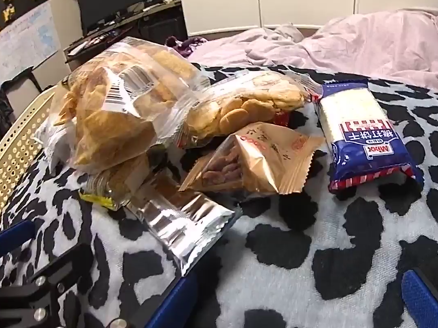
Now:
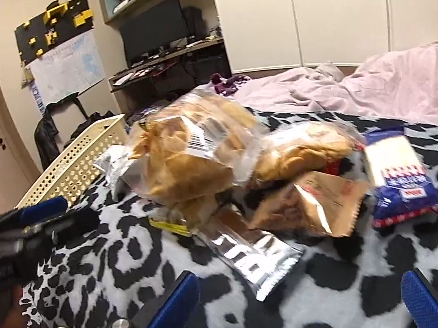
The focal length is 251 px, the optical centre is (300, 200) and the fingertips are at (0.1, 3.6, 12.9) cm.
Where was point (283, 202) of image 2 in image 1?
[220, 157]
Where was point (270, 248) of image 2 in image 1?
[199, 210]
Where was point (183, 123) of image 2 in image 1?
[105, 75]
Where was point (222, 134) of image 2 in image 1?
[148, 84]
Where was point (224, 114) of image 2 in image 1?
[155, 63]
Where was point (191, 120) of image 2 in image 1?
[112, 71]
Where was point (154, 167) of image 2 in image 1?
[79, 131]
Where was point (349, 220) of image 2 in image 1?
[299, 175]
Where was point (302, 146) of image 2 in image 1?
[245, 96]
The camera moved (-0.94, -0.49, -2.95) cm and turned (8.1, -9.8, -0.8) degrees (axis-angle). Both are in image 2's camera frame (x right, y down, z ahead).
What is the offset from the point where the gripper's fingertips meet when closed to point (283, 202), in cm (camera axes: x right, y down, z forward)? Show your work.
Same point in image 1: (220, 157)
Lens distortion: too large to triangulate
Depth by eye ~ 16.6 cm
Right of the camera = (x - centre x) * depth / focal length = (283 - 300) * 16.6 / 251 = -1.1 cm
Down from the camera = (y - centre y) * depth / focal length = (202 - 200) * 16.6 / 251 = 0.1 cm
Offset = (right, down, depth) - fingertips = (-1.1, 0.1, 16.6) - (0.1, 3.6, 12.9) = (-1.2, -3.5, 3.7) cm
Between the fingers? no
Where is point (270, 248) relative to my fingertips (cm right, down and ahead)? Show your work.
Same point in image 1: (199, 210)
Lens distortion: too large to triangulate
Depth by eye ~ 15.6 cm
Right of the camera = (x - centre x) * depth / focal length = (270 - 300) * 15.6 / 251 = -1.9 cm
Down from the camera = (y - centre y) * depth / focal length = (248 - 200) * 15.6 / 251 = 3.0 cm
Offset = (right, down, depth) - fingertips = (-1.9, 3.0, 15.6) - (0.1, 3.6, 12.9) = (-2.0, -0.6, 2.7) cm
Between the fingers? no
